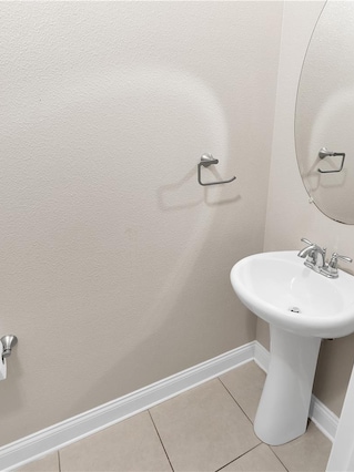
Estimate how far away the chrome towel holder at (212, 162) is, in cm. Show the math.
Opposite edges: (196, 176), (236, 176)
Actual size ≈ 15.5 cm
Apparent size = 236 − 196 = 40 px
Focal length ≈ 320 px
Distance = focal length × actual size ÷ apparent size = 320 × 15.5 ÷ 40 = 124.0 cm
